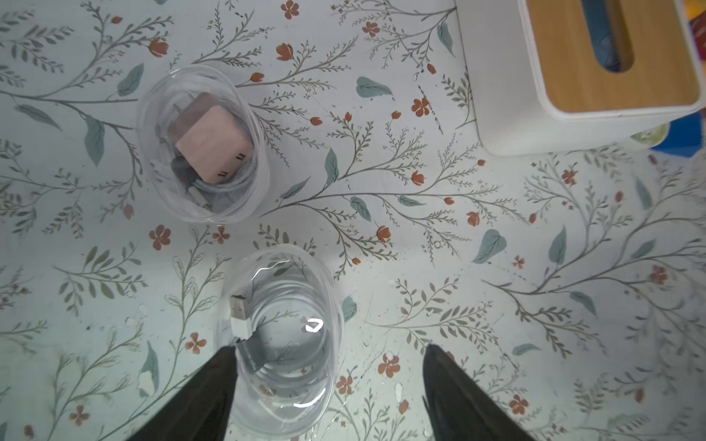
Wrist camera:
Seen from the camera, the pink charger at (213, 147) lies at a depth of 16.5 cm.
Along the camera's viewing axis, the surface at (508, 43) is 17.6 cm out.
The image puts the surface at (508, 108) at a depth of 18.0 cm.
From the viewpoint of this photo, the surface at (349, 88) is 20.7 cm away.
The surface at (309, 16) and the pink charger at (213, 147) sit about 14.2 cm from each other.
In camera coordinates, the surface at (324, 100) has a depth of 20.5 cm.
